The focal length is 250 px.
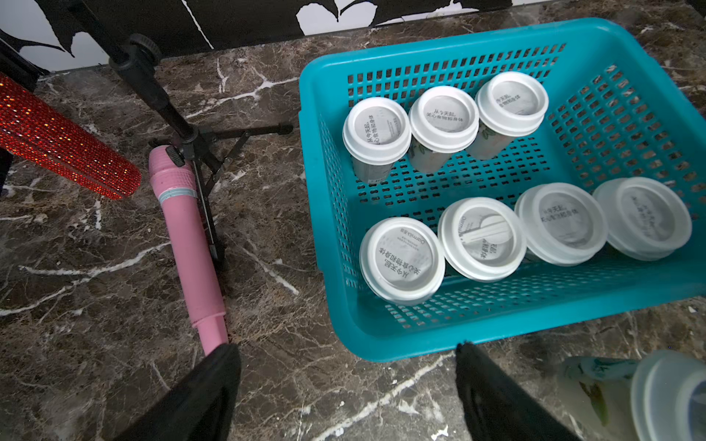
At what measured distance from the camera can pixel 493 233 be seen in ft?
0.71

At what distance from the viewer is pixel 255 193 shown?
0.32 meters

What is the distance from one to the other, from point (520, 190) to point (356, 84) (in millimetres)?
234

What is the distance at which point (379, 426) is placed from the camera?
0.759ft

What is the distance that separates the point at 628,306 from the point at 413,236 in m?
0.14

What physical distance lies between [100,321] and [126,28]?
0.40 meters

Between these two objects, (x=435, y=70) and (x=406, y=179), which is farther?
(x=406, y=179)

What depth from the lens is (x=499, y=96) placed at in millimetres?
272

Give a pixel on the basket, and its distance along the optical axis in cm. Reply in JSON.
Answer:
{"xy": [420, 46], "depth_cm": 25.6}

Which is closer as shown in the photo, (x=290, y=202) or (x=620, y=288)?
(x=620, y=288)

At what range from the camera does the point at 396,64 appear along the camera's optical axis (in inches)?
10.22

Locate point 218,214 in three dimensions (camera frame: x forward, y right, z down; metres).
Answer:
(0.306, -0.159, 0.001)

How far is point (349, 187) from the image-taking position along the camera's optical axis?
0.31m

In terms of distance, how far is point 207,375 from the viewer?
0.08 m

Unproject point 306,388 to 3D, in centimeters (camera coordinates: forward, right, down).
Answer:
(24.2, -4.0, 16.0)

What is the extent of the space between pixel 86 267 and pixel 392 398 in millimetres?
364

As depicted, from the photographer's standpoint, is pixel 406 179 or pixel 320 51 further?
pixel 320 51

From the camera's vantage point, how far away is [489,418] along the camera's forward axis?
0.248 ft
